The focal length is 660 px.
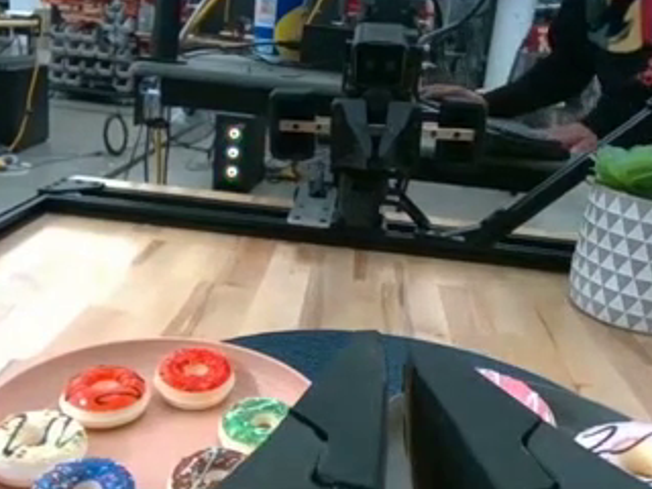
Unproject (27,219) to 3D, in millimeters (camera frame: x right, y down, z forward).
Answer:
(-291, -25, 648)

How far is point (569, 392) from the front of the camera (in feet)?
1.45

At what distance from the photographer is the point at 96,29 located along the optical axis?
13.204 feet

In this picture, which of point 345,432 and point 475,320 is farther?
point 475,320

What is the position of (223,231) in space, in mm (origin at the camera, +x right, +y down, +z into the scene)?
(-103, -13, 664)

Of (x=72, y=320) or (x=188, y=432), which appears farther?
(x=72, y=320)

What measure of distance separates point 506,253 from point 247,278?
277 millimetres

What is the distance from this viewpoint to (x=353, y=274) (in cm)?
59.6

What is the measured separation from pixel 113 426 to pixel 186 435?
0.04m

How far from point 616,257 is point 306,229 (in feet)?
0.96

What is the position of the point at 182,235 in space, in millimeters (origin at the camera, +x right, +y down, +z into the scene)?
(-137, -9, 636)

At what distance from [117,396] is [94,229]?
31.1 cm

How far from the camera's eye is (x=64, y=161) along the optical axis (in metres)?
3.30

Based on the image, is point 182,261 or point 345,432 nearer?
point 345,432

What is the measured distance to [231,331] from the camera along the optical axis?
0.49 m

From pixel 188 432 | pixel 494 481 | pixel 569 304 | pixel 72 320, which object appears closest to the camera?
pixel 494 481

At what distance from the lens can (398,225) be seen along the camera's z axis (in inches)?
27.75

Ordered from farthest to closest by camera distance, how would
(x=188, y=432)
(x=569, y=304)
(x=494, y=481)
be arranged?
(x=569, y=304), (x=188, y=432), (x=494, y=481)

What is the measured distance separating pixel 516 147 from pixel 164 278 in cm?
49.0

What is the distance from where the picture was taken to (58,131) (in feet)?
12.30

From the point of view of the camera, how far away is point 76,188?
71.5 centimetres

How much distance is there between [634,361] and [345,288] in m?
0.24

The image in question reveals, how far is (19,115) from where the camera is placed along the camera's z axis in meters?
3.55
